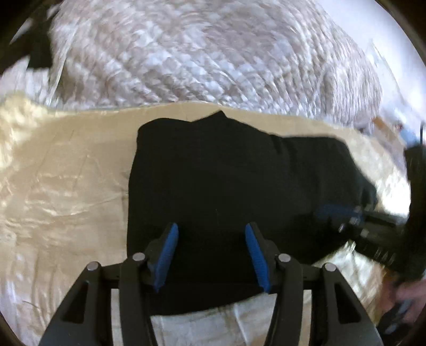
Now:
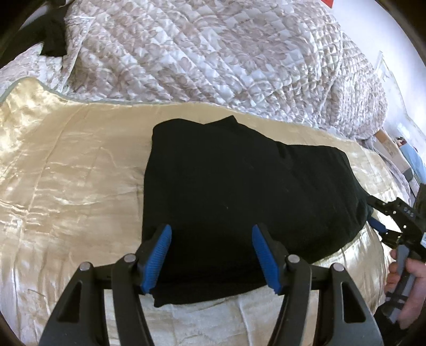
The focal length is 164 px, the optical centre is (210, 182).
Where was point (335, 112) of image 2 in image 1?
[330, 100]
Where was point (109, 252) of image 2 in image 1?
hidden
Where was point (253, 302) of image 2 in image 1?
[250, 310]
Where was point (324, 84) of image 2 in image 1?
[316, 73]
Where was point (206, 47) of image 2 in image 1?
[190, 45]
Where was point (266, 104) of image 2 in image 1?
[257, 98]
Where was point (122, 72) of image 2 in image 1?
[108, 79]
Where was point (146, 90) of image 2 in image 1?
[133, 95]
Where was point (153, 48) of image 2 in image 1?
[137, 51]
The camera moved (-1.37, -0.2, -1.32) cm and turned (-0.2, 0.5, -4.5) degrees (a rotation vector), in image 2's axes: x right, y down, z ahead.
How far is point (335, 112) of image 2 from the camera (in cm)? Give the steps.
In image 1: (330, 100)
Lens distortion: too large to triangulate
Depth ≈ 46.2 cm
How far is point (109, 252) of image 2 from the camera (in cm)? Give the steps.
In image 1: hidden, so can't triangulate
Depth ≈ 11.0 cm
